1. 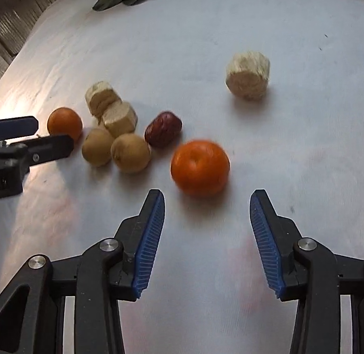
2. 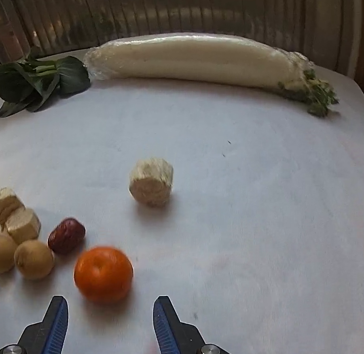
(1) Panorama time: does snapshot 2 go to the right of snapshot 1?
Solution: yes
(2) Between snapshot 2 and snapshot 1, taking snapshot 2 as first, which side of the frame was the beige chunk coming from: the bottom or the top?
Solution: the bottom
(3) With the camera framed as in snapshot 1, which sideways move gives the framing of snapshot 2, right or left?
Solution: right
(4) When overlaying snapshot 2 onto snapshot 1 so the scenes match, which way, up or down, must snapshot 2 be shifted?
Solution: up
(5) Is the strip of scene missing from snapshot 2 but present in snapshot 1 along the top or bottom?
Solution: bottom
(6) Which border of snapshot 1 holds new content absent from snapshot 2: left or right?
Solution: left
